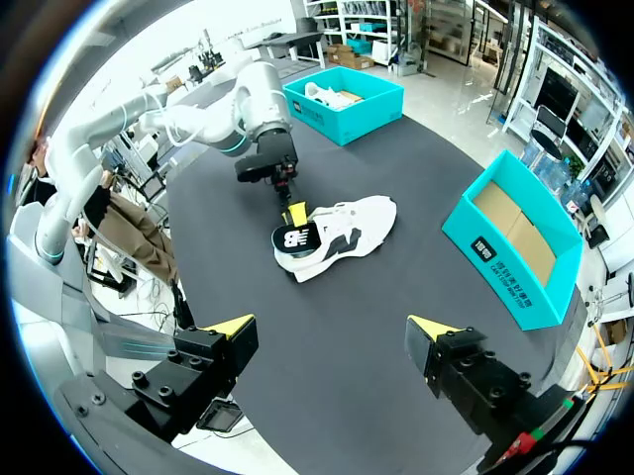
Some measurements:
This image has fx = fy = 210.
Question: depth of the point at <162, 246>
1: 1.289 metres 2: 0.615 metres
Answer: 1

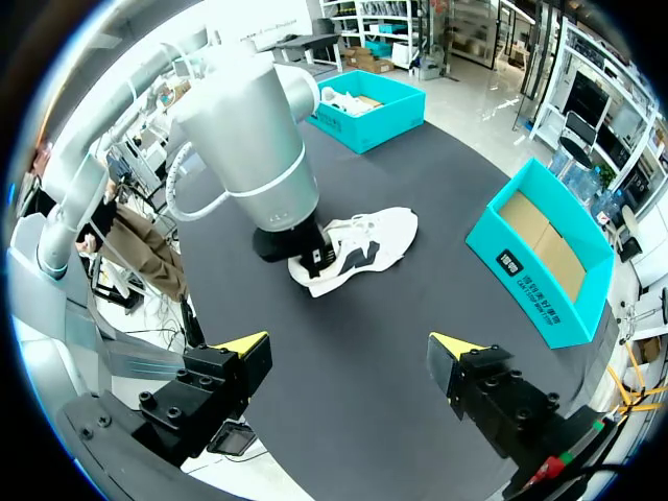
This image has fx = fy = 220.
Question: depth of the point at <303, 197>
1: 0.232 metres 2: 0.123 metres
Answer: 1

